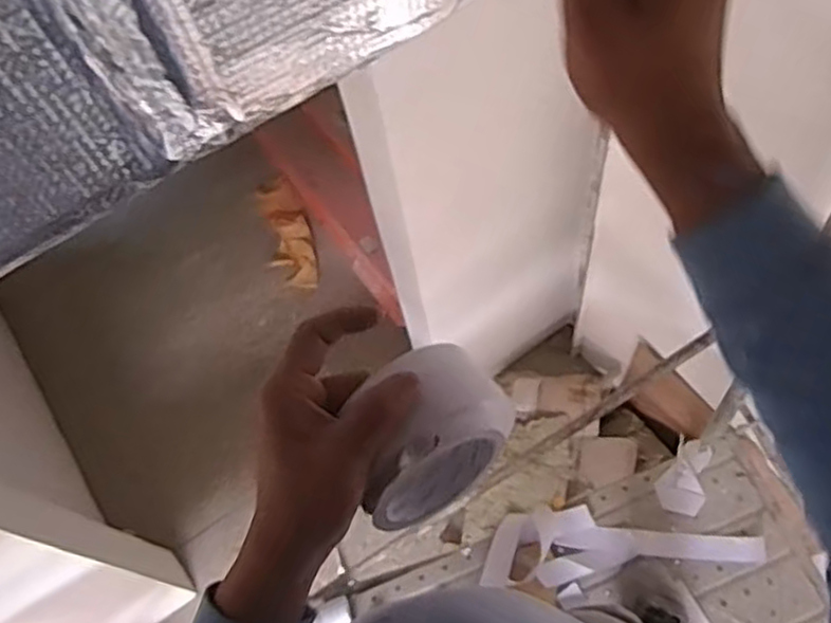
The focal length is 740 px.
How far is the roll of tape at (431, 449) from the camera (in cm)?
44.4
